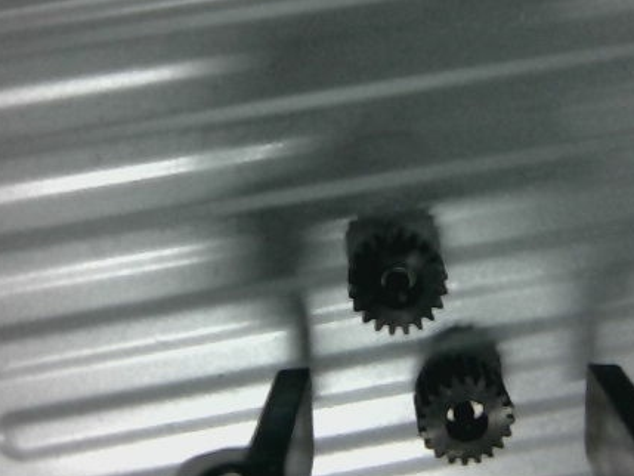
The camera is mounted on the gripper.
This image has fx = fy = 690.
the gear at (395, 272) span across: 2.0 cm
